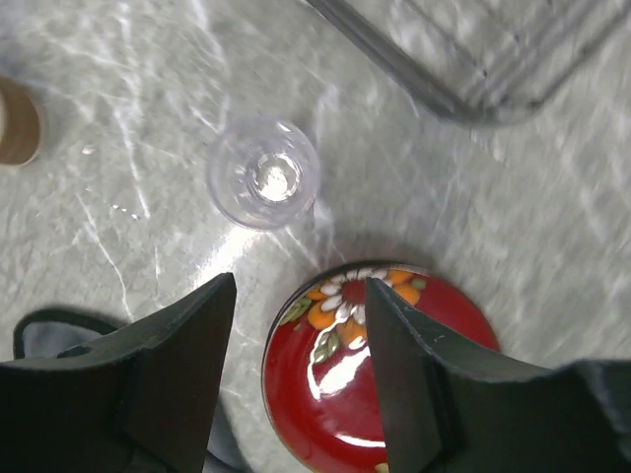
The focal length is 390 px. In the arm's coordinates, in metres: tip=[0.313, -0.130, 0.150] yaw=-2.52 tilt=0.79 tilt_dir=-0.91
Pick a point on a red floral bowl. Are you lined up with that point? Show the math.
Red floral bowl: at (318, 379)
Where the gripper would land, going straight down: (316, 244)
Gap right in the picture ≈ 0.004 m
Gap up in the picture ≈ -0.090 m
Picture right, in the arm's axes = (cos(yaw), sin(yaw)) = (cos(-2.52), sin(-2.52)) = (-0.813, -0.582)
Picture up, in the arm's axes = (-sin(yaw), cos(yaw)) = (0.582, -0.813)
Move = gap right × picture right + gap up × picture up = 0.004 × (-0.813, -0.582) + (-0.090) × (0.582, -0.813) = (-0.056, 0.071) m
New position = tip + move = (0.313, -0.130) + (-0.056, 0.071) = (0.257, -0.059) m
Distance to move = √((-0.056)² + 0.071²) = 0.090 m
Lined up (within 0.02 m)? 0.090 ≥ 0.02, so no
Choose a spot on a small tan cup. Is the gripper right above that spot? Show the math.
Small tan cup: at (21, 120)
Where the gripper would land, going straight down: (316, 244)
Gap right in the picture ≈ -0.198 m
Gap up in the picture ≈ 0.085 m
Picture right, in the arm's axes = (cos(yaw), sin(yaw)) = (cos(-2.52), sin(-2.52)) = (-0.813, -0.582)
Picture up, in the arm's axes = (-sin(yaw), cos(yaw)) = (0.582, -0.813)
Move = gap right × picture right + gap up × picture up = -0.198 × (-0.813, -0.582) + 0.085 × (0.582, -0.813) = (0.210, 0.046) m
New position = tip + move = (0.313, -0.130) + (0.210, 0.046) = (0.523, -0.084) m
Distance to move = √(0.210² + 0.046²) = 0.215 m
Lined up (within 0.02 m)? 0.215 ≥ 0.02, so no
